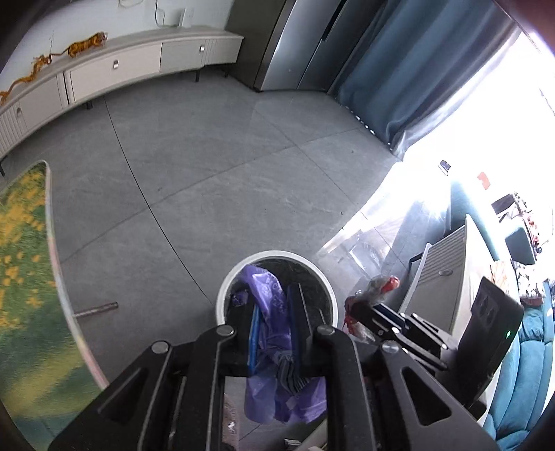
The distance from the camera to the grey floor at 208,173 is 80.1 centimetres.
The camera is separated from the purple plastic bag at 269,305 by 10.7 centimetres.
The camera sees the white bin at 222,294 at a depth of 36.0 centimetres.
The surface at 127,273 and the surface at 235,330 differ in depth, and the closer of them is the surface at 235,330.
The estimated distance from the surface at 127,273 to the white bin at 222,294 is 39.3 centimetres.
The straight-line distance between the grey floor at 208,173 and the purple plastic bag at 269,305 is 79.2 centimetres.
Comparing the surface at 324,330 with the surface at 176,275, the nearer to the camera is the surface at 324,330.
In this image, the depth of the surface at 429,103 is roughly 106.2 centimetres.
